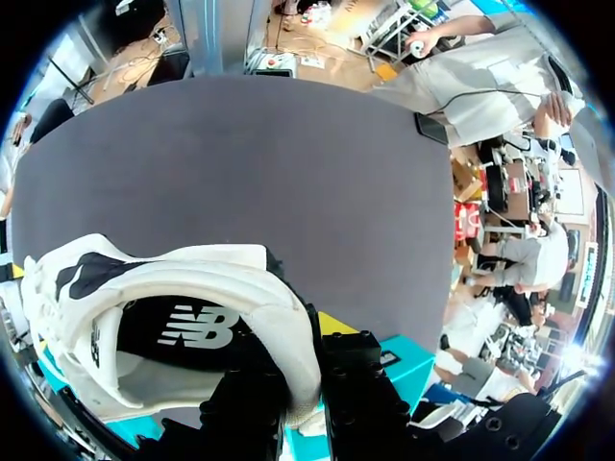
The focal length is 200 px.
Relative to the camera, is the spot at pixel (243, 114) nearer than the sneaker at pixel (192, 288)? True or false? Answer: False
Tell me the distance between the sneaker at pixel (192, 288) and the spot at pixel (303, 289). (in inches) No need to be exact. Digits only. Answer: 13
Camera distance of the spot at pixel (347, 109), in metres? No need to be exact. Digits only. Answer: 0.40
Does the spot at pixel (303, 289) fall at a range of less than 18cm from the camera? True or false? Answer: False
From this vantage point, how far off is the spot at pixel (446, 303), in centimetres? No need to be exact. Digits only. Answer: 55
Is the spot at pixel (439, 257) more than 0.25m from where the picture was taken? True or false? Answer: True
